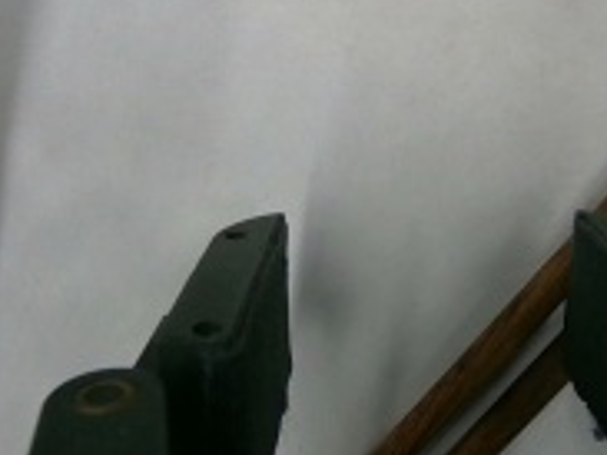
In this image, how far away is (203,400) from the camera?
68mm

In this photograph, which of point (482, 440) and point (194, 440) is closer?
point (194, 440)

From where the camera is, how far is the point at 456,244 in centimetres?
11.4

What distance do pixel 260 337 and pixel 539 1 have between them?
0.070 metres

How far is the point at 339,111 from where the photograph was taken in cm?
11.6

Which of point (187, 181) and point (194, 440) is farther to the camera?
point (187, 181)

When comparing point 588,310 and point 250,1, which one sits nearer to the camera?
point 588,310

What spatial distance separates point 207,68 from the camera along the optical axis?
0.392 ft

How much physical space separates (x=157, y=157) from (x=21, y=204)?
2.5cm

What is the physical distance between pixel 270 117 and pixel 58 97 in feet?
0.119

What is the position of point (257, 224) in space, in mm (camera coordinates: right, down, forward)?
(-6, 0, 97)

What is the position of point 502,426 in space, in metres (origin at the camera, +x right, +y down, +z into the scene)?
(0.032, 0.032, 0.114)

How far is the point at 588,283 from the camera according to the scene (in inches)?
3.31

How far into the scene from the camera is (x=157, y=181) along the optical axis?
122mm

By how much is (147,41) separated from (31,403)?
65mm

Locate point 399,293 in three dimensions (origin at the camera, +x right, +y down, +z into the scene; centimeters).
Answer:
(1.6, 1.1, 11.6)

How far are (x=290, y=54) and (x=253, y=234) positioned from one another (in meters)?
0.037

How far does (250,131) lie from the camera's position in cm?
11.9

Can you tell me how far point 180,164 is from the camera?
0.398 ft

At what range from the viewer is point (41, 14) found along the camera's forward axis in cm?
12.4

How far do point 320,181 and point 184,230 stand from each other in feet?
0.080
